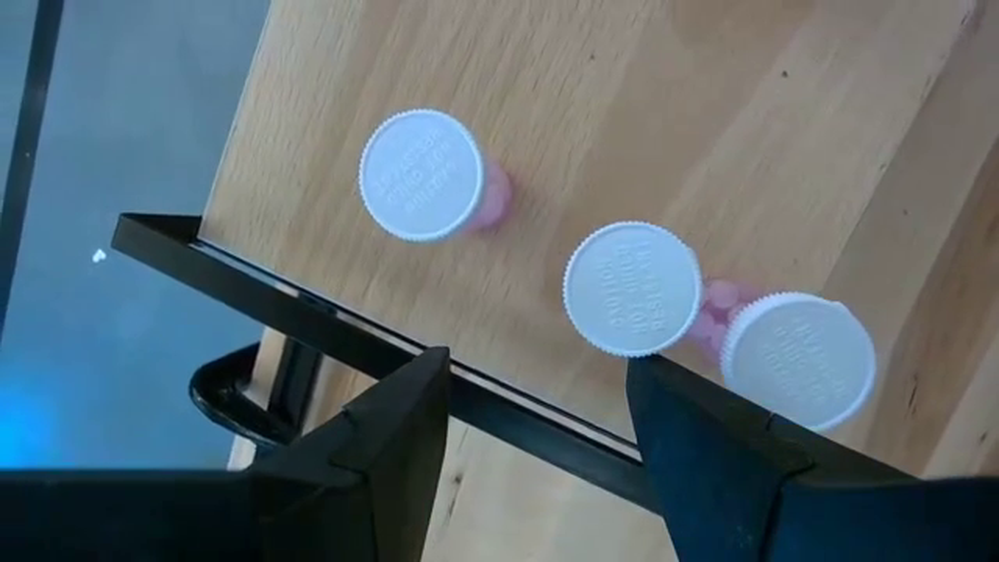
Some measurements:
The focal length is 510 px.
For alignment with the white cap at 422,174, would you move the gripper left or right?
left
Looking at this wrist-camera photo, should the end effector go up or down to be pointed right at the white cap at 422,174?
up
what is distance of the white cap at 422,174 to the camera
10.0 cm
